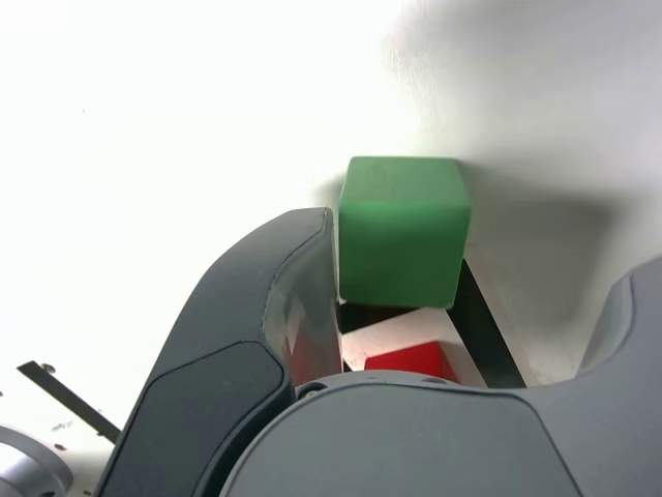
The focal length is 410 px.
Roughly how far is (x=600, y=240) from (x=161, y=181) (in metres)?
0.184

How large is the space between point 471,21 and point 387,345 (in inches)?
5.78

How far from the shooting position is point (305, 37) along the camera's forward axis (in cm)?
13.7

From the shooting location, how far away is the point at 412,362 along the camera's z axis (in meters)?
0.200

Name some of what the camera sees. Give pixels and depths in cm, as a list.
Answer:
- green cube (402, 233): 12.1 cm
- red cube (409, 362): 20.1 cm

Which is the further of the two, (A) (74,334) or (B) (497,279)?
(A) (74,334)

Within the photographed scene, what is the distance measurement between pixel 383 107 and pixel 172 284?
0.136m

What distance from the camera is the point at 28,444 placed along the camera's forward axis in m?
0.312

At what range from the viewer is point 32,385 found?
275 millimetres

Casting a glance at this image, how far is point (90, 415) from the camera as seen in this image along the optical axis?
11.22 inches

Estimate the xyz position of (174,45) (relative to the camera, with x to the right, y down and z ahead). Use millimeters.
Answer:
(-55, -73, 144)

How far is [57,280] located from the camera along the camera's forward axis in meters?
0.216

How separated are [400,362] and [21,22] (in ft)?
0.697

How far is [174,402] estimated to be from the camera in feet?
0.215

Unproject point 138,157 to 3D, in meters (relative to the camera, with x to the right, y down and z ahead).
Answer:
(-0.080, -0.039, 0.170)

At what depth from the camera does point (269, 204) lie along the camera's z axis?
174 mm

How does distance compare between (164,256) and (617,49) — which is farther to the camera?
(164,256)

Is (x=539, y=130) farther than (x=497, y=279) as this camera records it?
No
